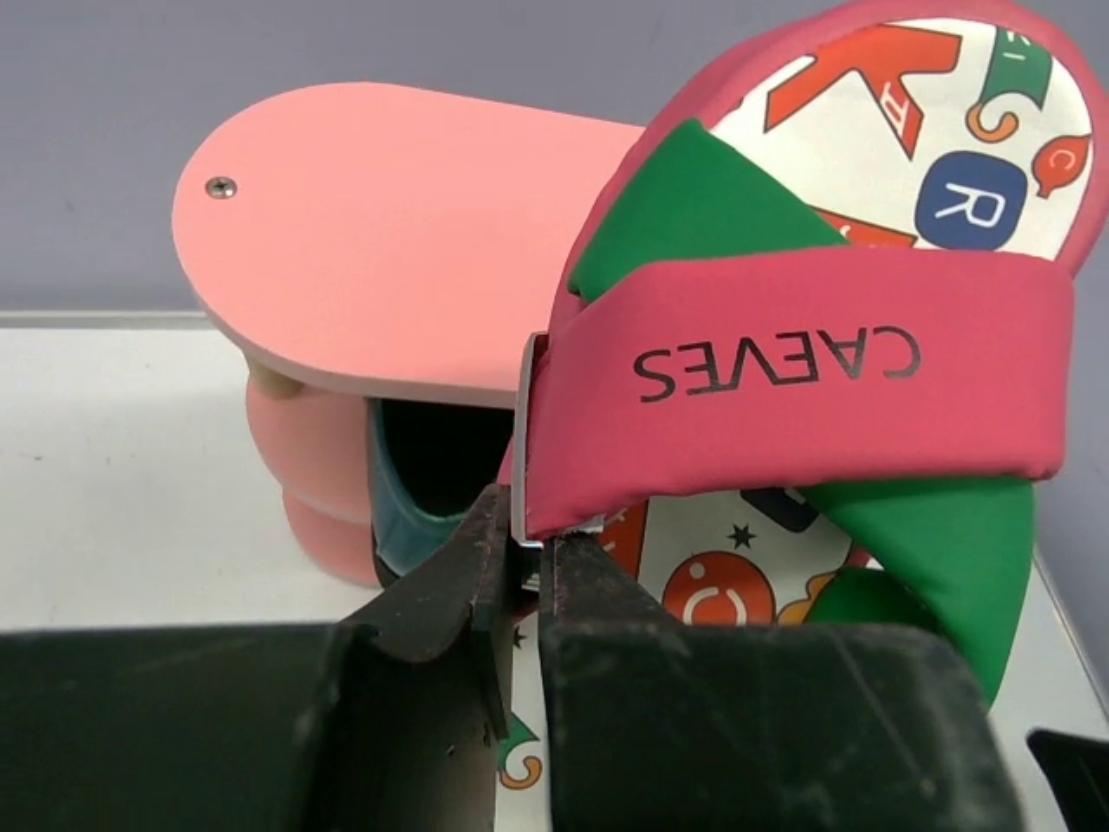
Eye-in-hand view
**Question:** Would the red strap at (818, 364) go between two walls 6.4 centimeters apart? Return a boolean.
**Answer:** true

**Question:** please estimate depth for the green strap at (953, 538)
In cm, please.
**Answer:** 11.0 centimeters

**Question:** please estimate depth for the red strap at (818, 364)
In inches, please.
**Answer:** 4.1 inches

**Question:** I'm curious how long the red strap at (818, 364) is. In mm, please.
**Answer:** 91 millimeters

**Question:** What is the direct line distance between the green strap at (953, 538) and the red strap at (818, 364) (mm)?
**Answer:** 37 millimeters

